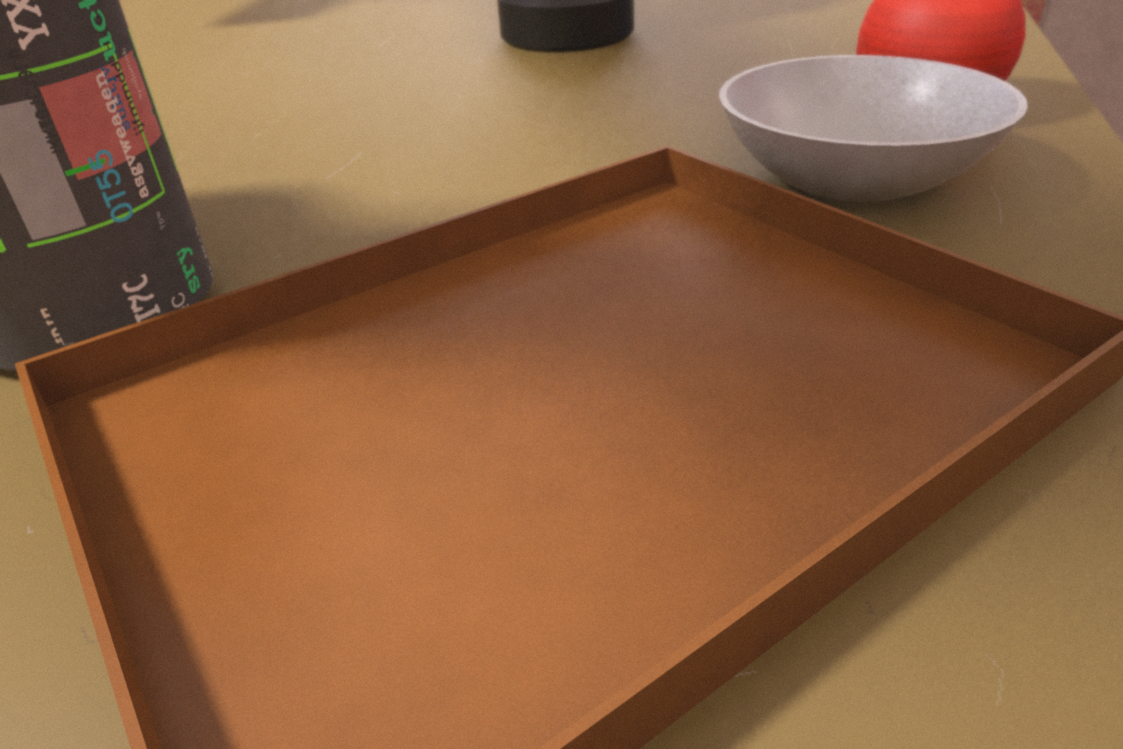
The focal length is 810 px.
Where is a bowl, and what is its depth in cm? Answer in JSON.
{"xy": [869, 115], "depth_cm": 39.8}
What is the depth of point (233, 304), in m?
0.276
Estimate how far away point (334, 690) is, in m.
0.167
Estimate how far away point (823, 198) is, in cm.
35.5
